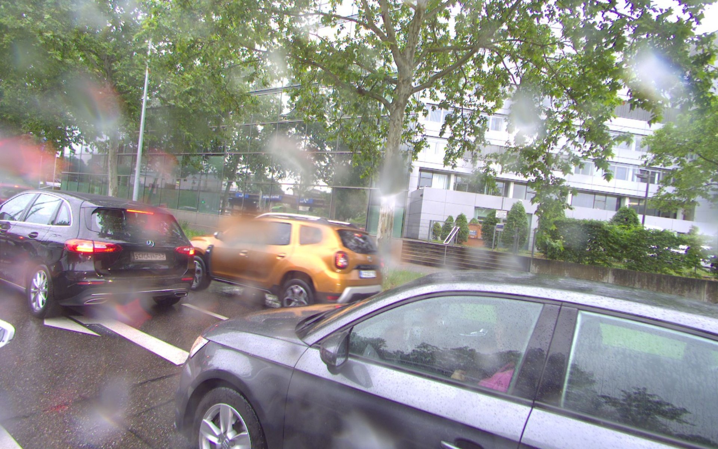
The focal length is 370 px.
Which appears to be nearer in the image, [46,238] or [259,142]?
[46,238]

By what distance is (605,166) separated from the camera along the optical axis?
320 inches

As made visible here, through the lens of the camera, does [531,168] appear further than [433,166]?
No

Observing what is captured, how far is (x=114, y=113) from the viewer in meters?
17.2

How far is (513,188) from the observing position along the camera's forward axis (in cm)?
4497

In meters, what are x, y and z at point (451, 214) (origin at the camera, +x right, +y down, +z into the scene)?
(9.31, -1.94, 37.79)

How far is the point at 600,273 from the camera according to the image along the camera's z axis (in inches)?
584

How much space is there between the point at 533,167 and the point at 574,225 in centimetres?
826

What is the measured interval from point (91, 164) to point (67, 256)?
1668 inches

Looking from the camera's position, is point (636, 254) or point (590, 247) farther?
point (590, 247)

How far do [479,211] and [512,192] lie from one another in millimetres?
9053

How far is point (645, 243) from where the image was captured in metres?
14.2

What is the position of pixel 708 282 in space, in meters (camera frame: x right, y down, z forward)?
(12.42, 1.65, 13.16)

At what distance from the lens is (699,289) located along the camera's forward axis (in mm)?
13255

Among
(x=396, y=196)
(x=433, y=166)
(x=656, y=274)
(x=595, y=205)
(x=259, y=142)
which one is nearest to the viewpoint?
(x=396, y=196)

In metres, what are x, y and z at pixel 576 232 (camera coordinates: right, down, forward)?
(9.03, -0.08, 15.43)

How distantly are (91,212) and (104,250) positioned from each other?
52cm

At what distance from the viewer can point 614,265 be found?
1502 centimetres

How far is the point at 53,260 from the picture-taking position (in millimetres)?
4294

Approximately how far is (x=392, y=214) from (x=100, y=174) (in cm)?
3866

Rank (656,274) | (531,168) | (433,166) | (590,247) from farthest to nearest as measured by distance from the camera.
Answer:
(433,166) > (590,247) > (656,274) > (531,168)

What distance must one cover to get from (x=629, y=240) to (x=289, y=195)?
60.2ft

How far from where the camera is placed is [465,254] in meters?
18.8
